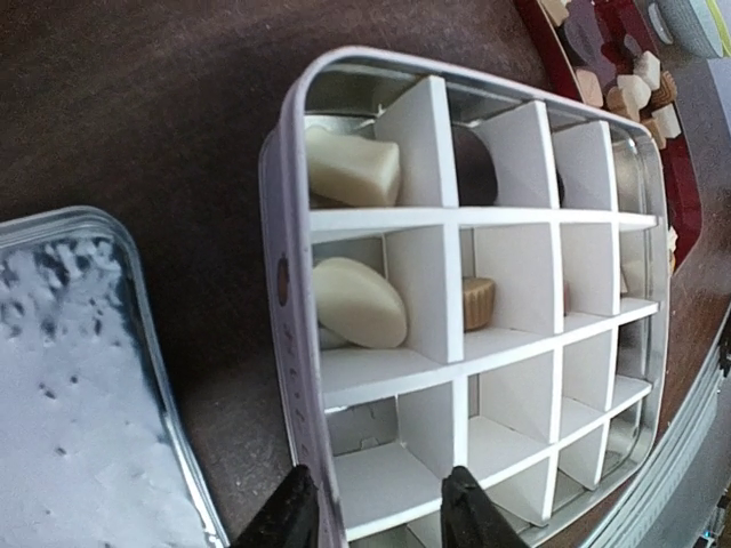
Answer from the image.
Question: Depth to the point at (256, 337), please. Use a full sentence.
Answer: From the viewpoint of this photo, the point at (256, 337) is 135 millimeters away.

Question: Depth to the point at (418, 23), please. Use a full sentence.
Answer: From the viewpoint of this photo, the point at (418, 23) is 155 millimeters away.

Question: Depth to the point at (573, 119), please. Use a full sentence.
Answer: From the viewpoint of this photo, the point at (573, 119) is 141 millimeters away.

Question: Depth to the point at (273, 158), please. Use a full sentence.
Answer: From the viewpoint of this photo, the point at (273, 158) is 105 millimeters away.

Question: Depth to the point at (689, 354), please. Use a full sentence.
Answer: From the viewpoint of this photo, the point at (689, 354) is 303 millimeters away.

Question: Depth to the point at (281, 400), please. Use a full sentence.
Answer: From the viewpoint of this photo, the point at (281, 400) is 139 millimeters away.

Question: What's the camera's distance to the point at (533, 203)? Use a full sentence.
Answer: The range from the camera to the point at (533, 203) is 131 millimeters.

